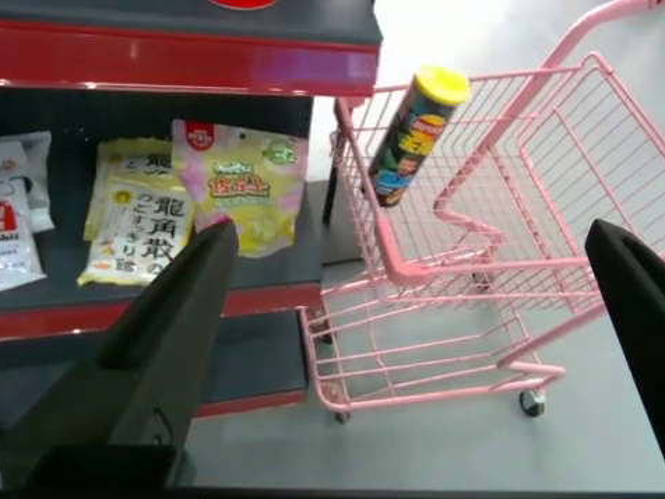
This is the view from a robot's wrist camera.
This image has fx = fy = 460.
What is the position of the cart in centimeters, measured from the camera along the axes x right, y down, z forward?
(68.7, -27.0, 172.9)
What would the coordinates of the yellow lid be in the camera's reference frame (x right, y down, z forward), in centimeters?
(8.0, -19.4, 53.2)
